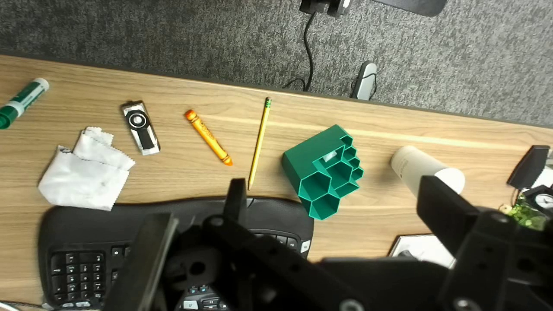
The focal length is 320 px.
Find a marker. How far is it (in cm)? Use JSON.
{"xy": [191, 115], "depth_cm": 45.7}
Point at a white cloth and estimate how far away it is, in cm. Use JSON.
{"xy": [85, 176], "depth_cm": 46.9}
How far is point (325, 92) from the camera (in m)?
1.27
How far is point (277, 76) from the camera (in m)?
1.22
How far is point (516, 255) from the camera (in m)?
0.09
